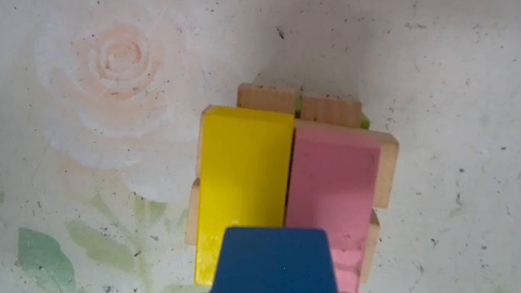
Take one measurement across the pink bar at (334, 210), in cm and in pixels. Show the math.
Real span ~ 2.8 cm
Edge pixels: (287, 204), (371, 215)
Span in pixels = sqrt((371 - 287)**2 + (215 - 204)**2) = 85 px
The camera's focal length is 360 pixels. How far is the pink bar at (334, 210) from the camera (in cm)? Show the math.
Depth = focal length * real span / span in pixels = 360 * 2.8 / 85 = 11.9 cm
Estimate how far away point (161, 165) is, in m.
0.205
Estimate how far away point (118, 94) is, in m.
0.200
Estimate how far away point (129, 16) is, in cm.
19.2
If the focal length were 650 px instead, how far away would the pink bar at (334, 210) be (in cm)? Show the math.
Depth = focal length * real span / span in pixels = 650 * 2.8 / 85 = 21.4 cm
